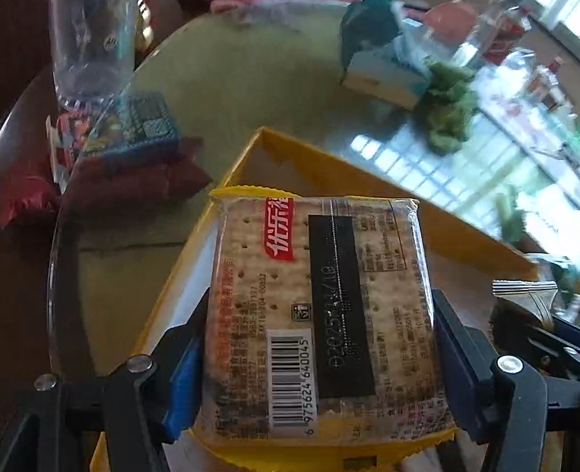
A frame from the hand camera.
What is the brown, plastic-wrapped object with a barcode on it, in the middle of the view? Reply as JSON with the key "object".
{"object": "packaged product in a clear wrapper"}
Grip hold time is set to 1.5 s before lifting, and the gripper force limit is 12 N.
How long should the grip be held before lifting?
The grip should be held for 1.5 s before lifting.
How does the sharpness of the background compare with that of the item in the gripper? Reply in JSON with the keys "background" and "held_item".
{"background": "blurry", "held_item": "fairly sharp"}
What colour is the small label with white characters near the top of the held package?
Red
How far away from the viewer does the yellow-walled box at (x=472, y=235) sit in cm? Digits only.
21.7
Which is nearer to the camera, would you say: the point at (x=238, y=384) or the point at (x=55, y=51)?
point at (x=238, y=384)
